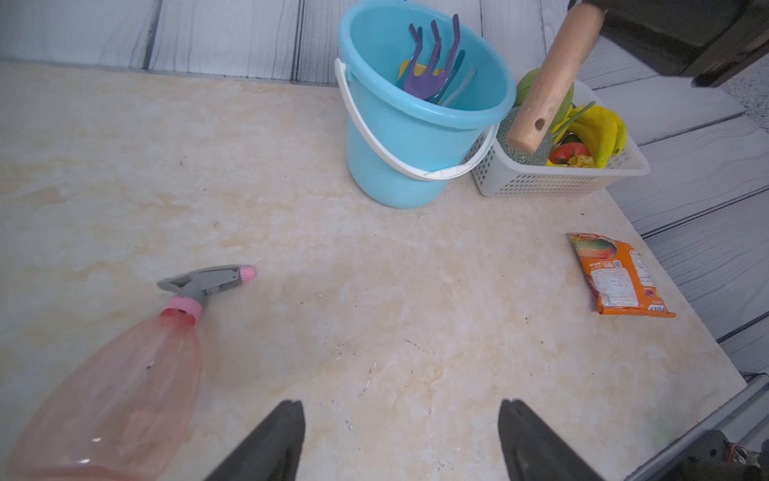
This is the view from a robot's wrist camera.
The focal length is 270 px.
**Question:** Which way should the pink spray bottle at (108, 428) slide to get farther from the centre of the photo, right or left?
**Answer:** Left.

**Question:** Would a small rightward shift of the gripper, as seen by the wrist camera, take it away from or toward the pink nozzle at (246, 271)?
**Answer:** Away from.

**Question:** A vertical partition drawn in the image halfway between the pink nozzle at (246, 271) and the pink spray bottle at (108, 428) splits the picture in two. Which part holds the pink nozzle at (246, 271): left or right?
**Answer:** Right.

